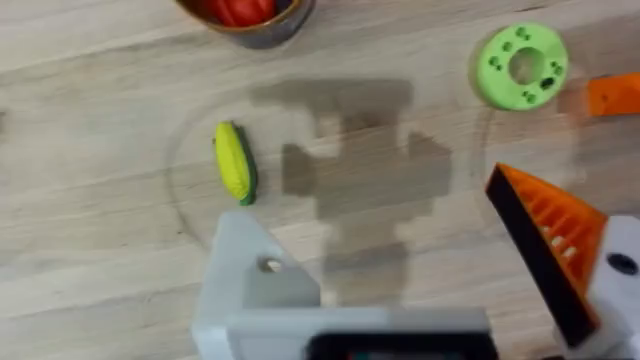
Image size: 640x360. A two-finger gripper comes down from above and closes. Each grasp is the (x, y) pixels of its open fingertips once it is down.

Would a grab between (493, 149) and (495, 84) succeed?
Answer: No

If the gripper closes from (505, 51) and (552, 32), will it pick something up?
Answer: No

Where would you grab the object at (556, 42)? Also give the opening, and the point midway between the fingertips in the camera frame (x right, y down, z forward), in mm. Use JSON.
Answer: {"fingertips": [[520, 71], [538, 114]], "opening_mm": 55, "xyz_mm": [250, -107, 429]}

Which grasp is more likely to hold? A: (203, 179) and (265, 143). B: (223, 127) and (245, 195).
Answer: A

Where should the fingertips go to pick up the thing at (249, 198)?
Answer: [[213, 172], [257, 155]]

